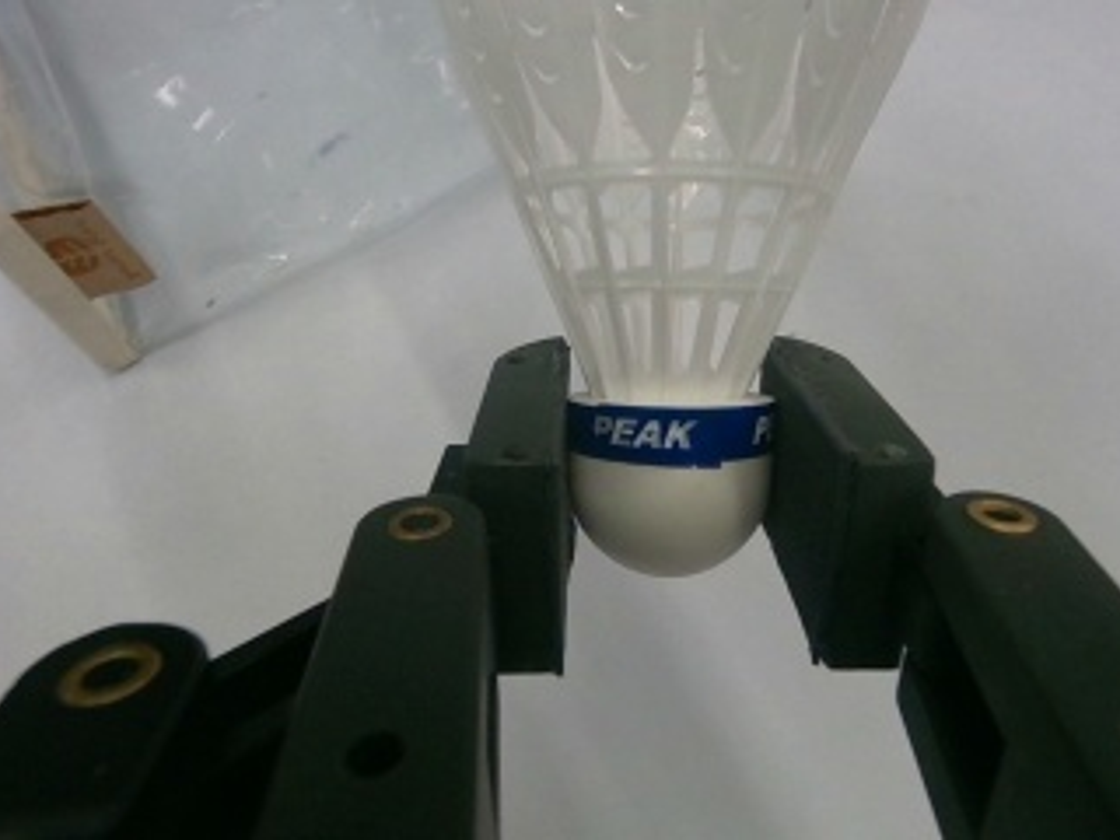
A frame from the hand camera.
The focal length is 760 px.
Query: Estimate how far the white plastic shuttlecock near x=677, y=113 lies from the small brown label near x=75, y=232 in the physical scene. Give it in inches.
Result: 6.8 inches
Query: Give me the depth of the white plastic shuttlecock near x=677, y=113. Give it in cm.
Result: 8.2 centimeters
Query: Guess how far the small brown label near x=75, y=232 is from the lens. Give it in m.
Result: 0.184 meters
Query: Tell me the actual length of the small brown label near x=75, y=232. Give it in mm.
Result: 28 millimeters
